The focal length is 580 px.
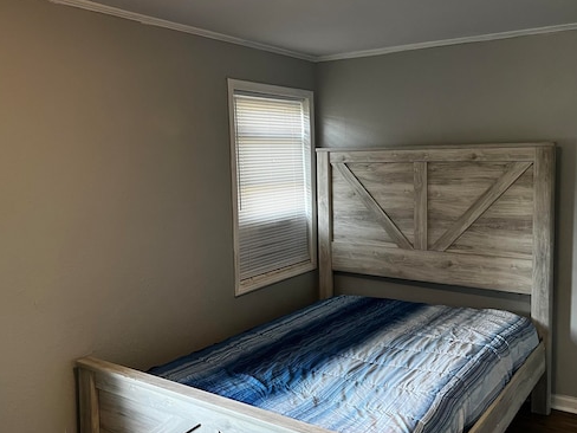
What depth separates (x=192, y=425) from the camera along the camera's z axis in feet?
7.61

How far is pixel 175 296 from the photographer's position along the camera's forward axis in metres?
3.24

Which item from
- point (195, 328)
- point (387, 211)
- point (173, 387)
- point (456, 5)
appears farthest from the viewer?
point (387, 211)

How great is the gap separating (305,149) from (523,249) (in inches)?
66.4

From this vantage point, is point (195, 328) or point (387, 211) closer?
point (195, 328)

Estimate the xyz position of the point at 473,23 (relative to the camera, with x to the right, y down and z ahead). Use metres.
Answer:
(1.05, -1.10, 3.25)

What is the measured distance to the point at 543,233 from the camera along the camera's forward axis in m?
3.48

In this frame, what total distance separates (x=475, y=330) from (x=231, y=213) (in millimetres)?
1601

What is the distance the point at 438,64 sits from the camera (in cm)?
386

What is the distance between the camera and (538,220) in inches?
137

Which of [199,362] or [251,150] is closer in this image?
[199,362]

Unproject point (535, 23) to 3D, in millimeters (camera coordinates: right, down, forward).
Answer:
(1420, -1114, 3304)

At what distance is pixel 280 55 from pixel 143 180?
1.53 m

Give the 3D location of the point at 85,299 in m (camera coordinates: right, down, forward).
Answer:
(-0.96, 0.40, 2.77)

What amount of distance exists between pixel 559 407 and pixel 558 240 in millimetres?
1061

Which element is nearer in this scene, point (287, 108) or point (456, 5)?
point (456, 5)

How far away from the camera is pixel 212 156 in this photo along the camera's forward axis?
11.4 ft

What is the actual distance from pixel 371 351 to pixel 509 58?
2.03 meters

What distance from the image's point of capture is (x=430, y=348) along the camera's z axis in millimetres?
3085

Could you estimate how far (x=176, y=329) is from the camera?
3.25 m

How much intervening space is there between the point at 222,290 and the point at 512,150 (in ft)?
6.46

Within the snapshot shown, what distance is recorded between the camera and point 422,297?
4.11 meters

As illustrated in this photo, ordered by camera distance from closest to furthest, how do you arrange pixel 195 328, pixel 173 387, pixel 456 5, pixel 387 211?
pixel 173 387
pixel 456 5
pixel 195 328
pixel 387 211
